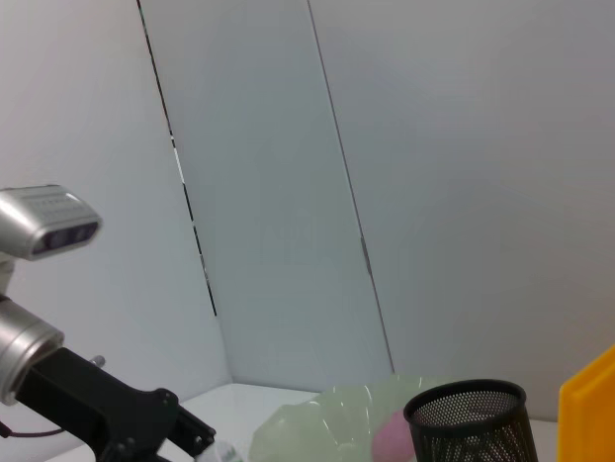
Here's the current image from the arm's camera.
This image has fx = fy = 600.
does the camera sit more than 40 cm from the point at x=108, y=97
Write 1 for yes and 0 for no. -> 1
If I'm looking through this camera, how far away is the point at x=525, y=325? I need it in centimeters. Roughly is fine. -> The depth is 59 cm.
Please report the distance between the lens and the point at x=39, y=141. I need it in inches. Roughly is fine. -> I'd estimate 35 in.
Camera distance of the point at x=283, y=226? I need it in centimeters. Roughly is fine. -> Somewhere near 85 cm.
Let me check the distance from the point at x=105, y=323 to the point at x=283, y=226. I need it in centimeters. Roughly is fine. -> 32 cm
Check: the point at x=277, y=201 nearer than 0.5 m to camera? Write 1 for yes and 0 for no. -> 0
